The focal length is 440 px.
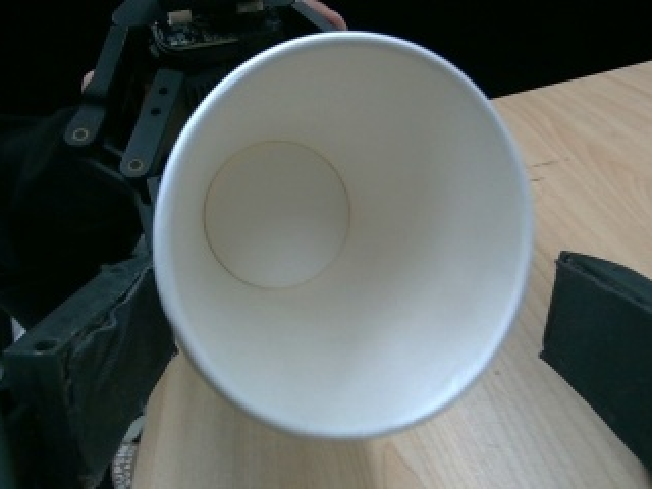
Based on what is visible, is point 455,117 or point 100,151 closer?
point 455,117

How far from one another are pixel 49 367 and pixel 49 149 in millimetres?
284

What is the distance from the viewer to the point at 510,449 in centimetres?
19.7

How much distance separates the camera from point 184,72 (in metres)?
0.168

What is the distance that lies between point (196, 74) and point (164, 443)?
7.23 inches

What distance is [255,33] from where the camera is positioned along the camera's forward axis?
0.574 feet

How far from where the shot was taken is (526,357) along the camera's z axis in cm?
23.2

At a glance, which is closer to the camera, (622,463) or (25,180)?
(622,463)

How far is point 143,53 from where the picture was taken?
171mm

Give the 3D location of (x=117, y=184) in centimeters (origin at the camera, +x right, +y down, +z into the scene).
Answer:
(-7.2, -2.1, 15.1)

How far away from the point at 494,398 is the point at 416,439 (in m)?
0.044

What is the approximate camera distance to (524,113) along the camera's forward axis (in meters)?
0.450

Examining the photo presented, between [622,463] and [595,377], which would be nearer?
[595,377]

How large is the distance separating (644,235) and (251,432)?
0.270 metres

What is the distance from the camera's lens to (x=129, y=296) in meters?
0.072

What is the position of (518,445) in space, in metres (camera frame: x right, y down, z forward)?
(0.086, 0.090, 0.198)

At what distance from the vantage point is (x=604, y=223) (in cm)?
30.1
